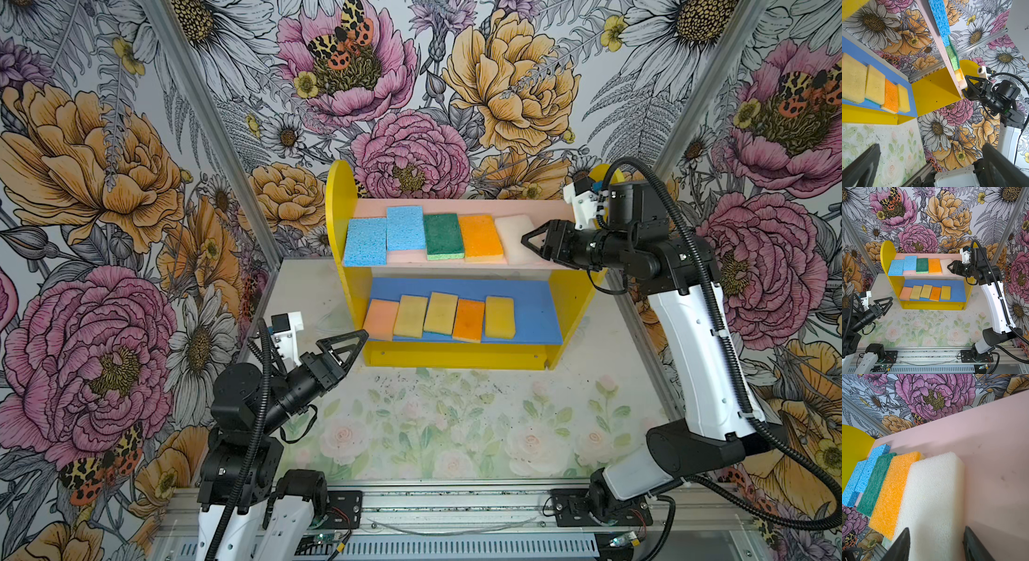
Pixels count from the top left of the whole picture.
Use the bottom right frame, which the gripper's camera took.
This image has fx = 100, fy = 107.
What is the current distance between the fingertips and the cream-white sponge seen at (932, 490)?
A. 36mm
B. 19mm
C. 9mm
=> A.
